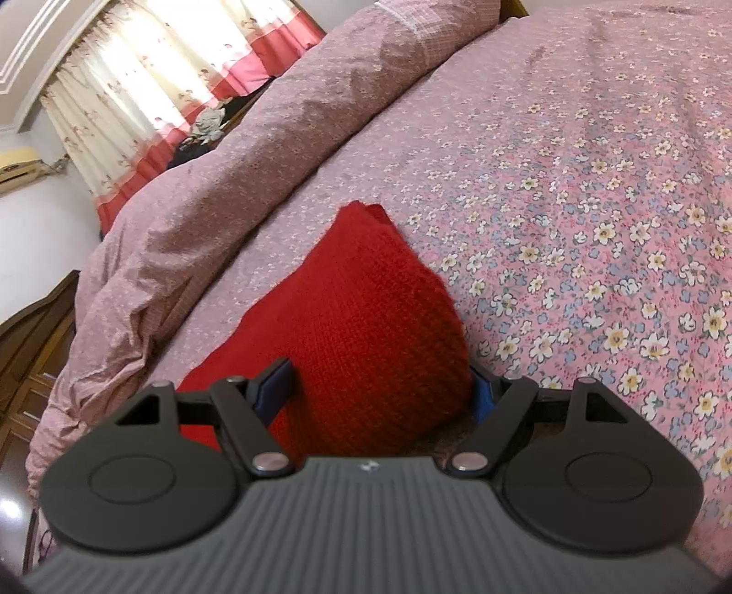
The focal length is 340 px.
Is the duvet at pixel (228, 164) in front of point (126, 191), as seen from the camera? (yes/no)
yes
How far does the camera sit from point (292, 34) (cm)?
approx. 200.8cm
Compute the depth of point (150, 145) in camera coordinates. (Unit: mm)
approx. 2030mm
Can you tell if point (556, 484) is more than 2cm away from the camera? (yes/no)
yes
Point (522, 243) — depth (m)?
approx. 0.162m
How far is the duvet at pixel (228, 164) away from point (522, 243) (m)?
approx. 0.495m
